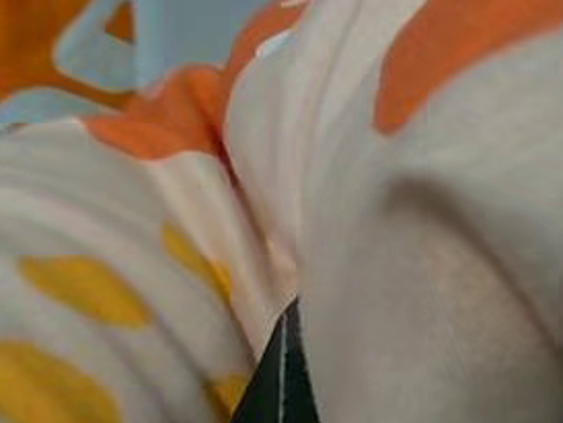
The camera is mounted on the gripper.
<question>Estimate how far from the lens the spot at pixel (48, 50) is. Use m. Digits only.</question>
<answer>0.99</answer>
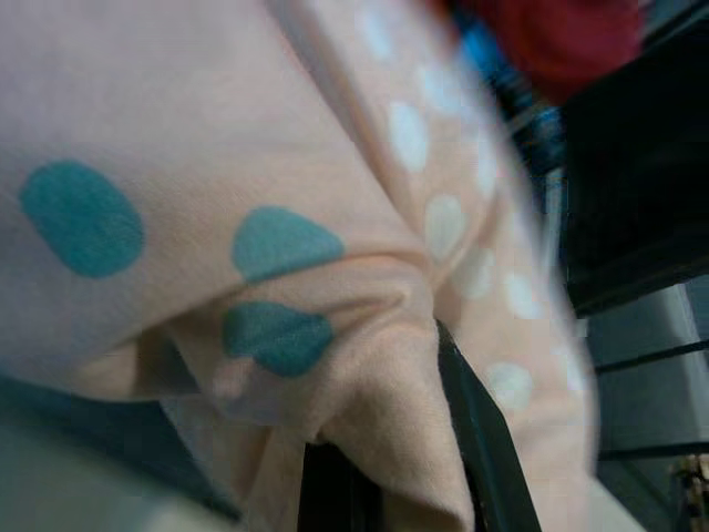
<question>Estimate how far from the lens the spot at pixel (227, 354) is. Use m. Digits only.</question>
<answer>0.06</answer>
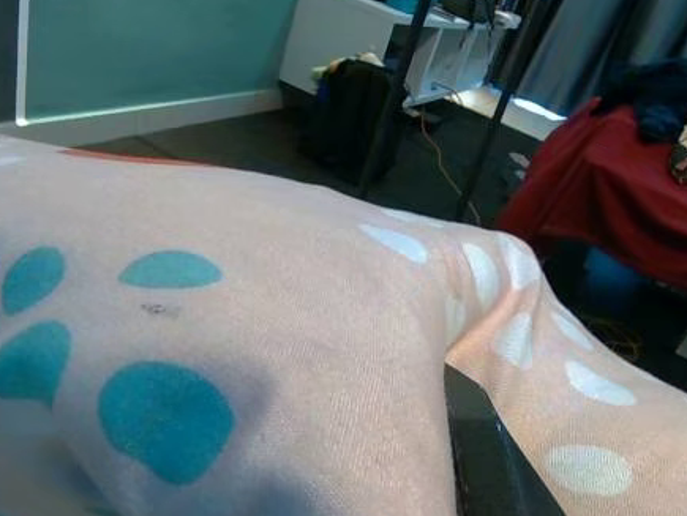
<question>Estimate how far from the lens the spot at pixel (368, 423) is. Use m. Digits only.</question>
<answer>0.06</answer>
